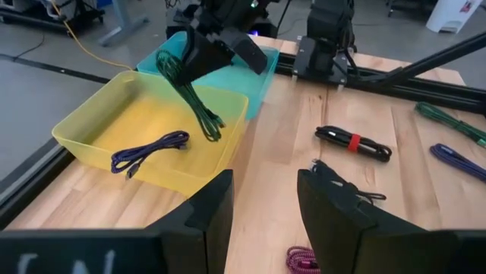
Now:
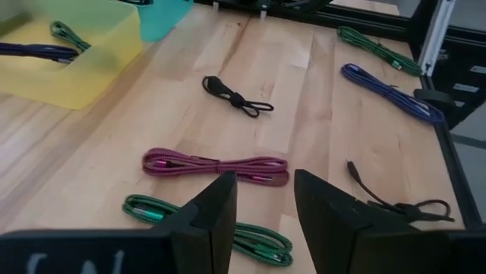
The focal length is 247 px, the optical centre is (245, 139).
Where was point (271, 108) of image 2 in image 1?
[383, 197]
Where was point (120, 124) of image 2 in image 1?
[248, 215]
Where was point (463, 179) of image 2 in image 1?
out of view
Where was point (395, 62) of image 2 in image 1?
[481, 140]
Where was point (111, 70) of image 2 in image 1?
[228, 157]
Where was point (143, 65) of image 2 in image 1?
[248, 146]
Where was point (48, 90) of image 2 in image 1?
[189, 186]
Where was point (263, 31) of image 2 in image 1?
[345, 105]
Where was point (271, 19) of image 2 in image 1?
[347, 91]
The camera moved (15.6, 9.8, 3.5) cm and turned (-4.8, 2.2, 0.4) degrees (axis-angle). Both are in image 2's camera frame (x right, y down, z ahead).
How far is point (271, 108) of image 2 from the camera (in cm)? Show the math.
Same point in image 1: (383, 197)
Lens distortion: small
Without the rotation = (383, 197) rotated by (4.8, -2.2, -0.4) degrees = (369, 174)
Parallax in x = 369 - 271 = 98 px
Pixels from centre = 369 - 245 = 124 px
Depth = (focal length × move right - pixels from centre × move ahead) / parallax = (247 × 15.6 - 124 × 3.5) / 98 = (3853.2 - 434) / 98 = 3419.2 / 98 = 34.9 cm
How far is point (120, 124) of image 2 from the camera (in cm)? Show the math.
Same point in image 1: (248, 215)
Lens distortion: small
Without the rotation = (248, 215) rotated by (4.8, -2.2, -0.4) degrees = (239, 193)
Parallax in x = 239 - 120 = 119 px
Pixels from centre = 239 - 245 = -6 px
Depth = (focal length × move right - pixels from centre × move ahead) / parallax = (247 × 15.6 - (-6) × 3.5) / 119 = (3853.2 - (-21)) / 119 = 3874.2 / 119 = 32.6 cm
